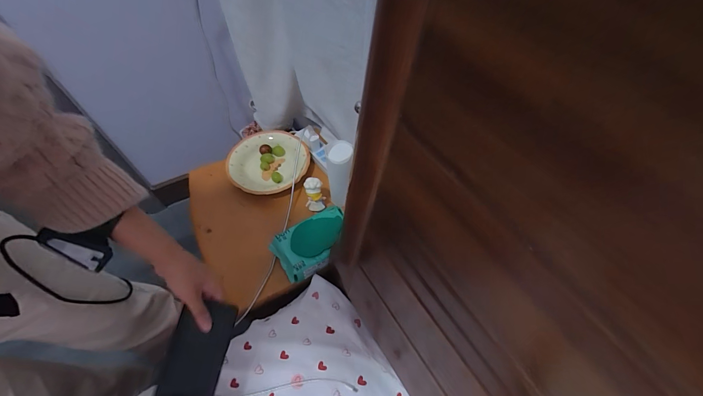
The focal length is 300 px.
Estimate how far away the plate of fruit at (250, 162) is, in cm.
78.1
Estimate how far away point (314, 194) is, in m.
0.67
